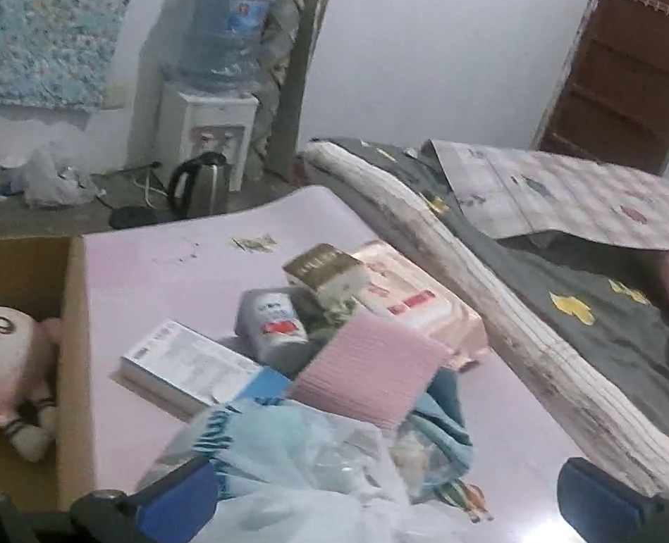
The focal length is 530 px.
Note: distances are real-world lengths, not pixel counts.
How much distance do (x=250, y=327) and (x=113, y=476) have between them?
181 millimetres

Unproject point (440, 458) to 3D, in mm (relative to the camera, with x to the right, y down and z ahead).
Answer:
(80, 142, 378)

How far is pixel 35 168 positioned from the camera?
1.494m

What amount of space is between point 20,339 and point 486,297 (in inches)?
18.27

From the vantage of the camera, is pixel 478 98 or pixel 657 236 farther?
pixel 478 98

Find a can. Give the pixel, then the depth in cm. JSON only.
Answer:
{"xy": [274, 325], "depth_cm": 45.0}

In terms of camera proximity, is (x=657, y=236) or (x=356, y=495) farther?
(x=657, y=236)

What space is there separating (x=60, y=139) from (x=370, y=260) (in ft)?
4.948

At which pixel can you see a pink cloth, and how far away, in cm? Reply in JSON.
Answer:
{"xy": [376, 367], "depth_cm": 36.8}

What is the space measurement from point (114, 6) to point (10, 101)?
440 mm

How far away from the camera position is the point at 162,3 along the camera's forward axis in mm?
1536

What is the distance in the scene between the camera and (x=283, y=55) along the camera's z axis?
5.703 ft

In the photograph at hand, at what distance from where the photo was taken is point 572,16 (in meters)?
2.523

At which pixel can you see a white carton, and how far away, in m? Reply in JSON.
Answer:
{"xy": [193, 364], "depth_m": 0.425}

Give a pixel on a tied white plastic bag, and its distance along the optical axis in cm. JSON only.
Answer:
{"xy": [313, 515], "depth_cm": 22.8}

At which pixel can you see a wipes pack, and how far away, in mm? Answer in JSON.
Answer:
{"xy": [412, 297], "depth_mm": 513}

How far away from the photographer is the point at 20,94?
1.415 m

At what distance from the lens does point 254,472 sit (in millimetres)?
256

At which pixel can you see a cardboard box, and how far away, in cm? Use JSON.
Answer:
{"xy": [77, 353], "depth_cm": 28.7}

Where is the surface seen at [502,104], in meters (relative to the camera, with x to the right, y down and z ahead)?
(0.867, -0.914, 2.625)

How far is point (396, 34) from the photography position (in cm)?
205.5

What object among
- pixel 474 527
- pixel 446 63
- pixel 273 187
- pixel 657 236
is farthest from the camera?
pixel 446 63

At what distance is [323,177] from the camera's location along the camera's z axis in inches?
31.82
